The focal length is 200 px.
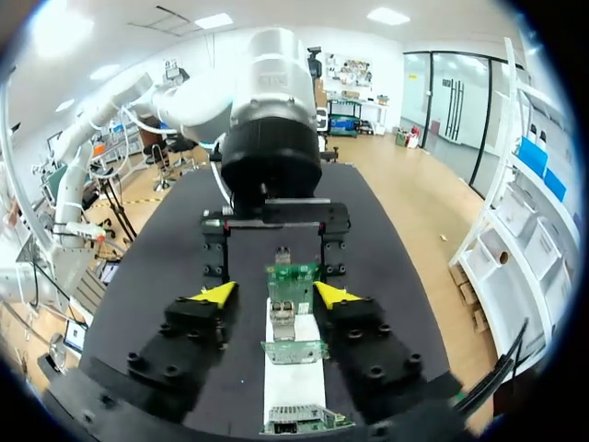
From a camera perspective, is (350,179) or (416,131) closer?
(350,179)

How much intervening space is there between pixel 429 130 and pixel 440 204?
2401 mm

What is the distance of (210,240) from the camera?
16.9 centimetres

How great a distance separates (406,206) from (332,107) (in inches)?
105.51

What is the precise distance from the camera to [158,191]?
221.2 cm

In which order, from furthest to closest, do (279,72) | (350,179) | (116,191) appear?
(116,191), (350,179), (279,72)

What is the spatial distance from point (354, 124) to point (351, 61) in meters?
1.402

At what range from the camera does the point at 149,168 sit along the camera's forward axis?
2990 millimetres

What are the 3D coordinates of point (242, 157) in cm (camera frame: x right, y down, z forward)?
(-2.3, -3.4, 10.8)

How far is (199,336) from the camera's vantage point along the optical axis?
0.062 m

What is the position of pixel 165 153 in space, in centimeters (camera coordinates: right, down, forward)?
(-153.8, -80.9, 212.5)

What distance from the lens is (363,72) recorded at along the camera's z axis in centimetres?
292.3

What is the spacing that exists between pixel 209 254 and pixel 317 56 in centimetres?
407.8

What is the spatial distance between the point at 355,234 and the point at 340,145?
2967mm

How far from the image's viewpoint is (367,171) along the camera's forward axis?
7.269 feet

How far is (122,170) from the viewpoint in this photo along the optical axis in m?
2.879

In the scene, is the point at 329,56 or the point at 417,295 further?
the point at 329,56

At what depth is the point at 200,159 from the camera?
268.1cm

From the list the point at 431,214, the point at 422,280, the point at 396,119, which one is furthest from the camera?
the point at 396,119

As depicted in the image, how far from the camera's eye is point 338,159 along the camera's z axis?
2513 millimetres

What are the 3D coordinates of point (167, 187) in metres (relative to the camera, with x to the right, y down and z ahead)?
(-1.560, -0.376, 2.306)

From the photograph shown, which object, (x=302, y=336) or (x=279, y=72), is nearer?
(x=279, y=72)

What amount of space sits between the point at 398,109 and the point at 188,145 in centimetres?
431.1
